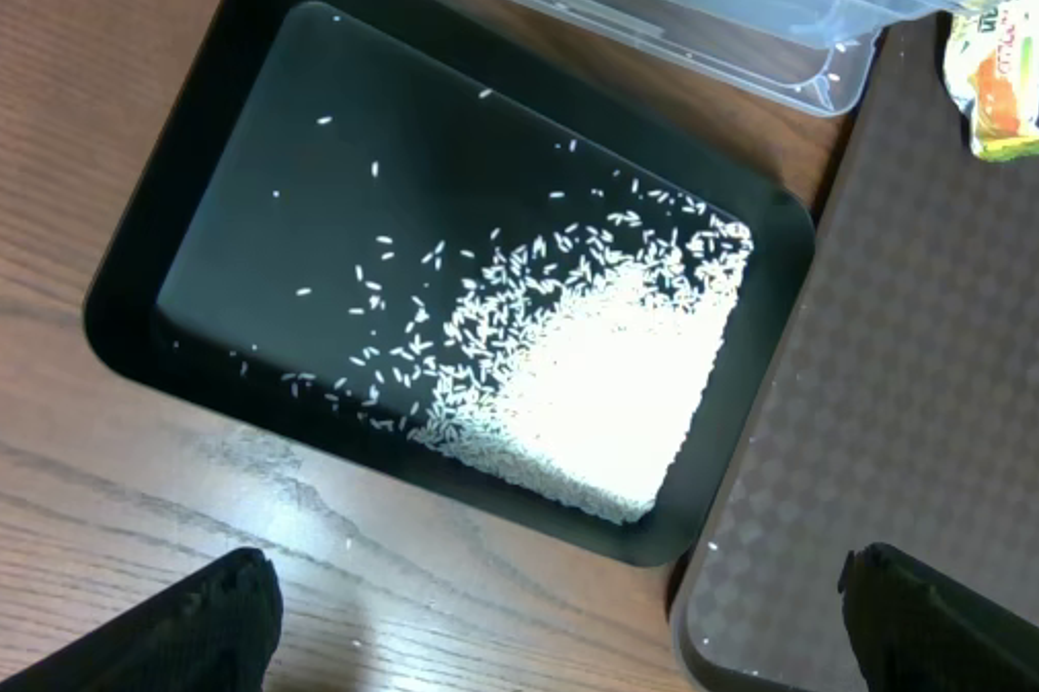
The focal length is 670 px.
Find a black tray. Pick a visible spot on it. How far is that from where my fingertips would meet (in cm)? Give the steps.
Where the fingertips would meet: pixel (551, 582), depth ≈ 9.5 cm
Black tray: pixel (380, 60), depth ≈ 30.3 cm
Ahead = object depth - fingertip depth = 30.3 - 9.5 = 20.8 cm
Right of the fingertips ≈ -8.0 cm
Down from the fingertips ≈ -16.4 cm
Distance = sqrt(ahead^2 + right^2 + down^2) = sqrt(20.8^2 + (-8.0)^2 + (-16.4)^2) = 27.7 cm
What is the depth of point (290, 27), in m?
0.294
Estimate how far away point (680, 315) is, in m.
0.342
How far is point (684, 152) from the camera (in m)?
0.326
